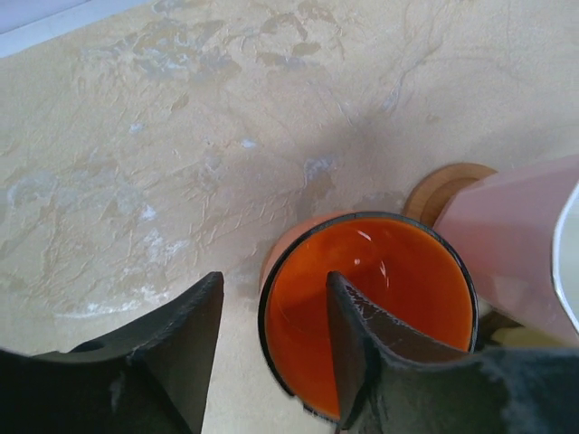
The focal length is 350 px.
After going 4.7 centimeters forward, am I still short of the brown coaster at pixel column 444, row 185? Reply YES or NO.
Answer:
YES.
Follow the gripper's pointing line: does it get within 5 centimeters of the pink cup at pixel column 516, row 244? Reply YES or NO.
Answer:
NO.
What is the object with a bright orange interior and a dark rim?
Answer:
A cup
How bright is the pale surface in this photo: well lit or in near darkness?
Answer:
Well lit
For this image, determine the depth of the translucent red-orange cup at pixel column 390, row 298.
Answer:
20.1 centimeters.
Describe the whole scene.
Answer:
A wrist or gripper camera looks down at a pale, mottled surface, with two black gripper fingers reaching in from the bottom edge. Between and beyond the fingers is a cup with an orange interior and a dark rim. To its right are a pale pink, cup-like container and part of a round brown object.
